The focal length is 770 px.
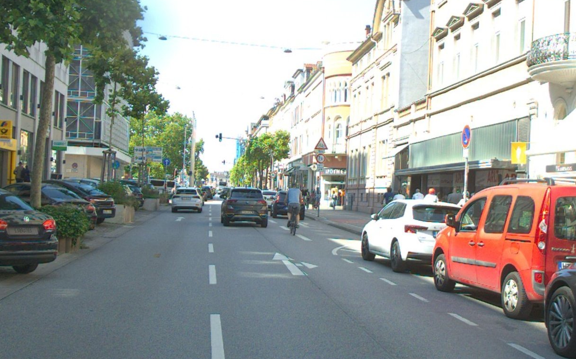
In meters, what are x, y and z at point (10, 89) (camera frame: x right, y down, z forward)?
(-16.92, -5.26, 46.75)

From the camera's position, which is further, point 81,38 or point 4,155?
point 4,155

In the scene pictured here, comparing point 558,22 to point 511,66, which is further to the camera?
point 511,66

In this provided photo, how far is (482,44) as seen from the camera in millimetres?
33153

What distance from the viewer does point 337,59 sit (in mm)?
77510

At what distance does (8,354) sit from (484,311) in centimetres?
636

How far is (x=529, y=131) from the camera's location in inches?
1081

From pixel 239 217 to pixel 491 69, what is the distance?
11.8 meters

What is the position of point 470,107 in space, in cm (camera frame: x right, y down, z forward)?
(812, -305, 3432)

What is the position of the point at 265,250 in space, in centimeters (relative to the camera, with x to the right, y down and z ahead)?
(-55, 169, 1899)

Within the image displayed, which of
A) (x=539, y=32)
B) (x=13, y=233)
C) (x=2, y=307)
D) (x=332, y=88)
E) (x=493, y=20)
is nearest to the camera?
(x=2, y=307)

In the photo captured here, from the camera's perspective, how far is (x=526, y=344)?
325 inches

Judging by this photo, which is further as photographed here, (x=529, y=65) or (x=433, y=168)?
(x=433, y=168)

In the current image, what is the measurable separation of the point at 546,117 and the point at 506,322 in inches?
711

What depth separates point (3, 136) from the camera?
43.1 meters

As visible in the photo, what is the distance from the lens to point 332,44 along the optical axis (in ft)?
256

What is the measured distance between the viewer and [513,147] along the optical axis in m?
26.3

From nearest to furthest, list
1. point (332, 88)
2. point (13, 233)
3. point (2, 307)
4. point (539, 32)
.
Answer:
1. point (2, 307)
2. point (13, 233)
3. point (539, 32)
4. point (332, 88)

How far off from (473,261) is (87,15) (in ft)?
34.2

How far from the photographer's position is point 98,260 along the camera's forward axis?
16148mm

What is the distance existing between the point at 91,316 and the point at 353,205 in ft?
171

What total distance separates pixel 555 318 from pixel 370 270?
751cm

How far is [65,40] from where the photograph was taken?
16.3 meters
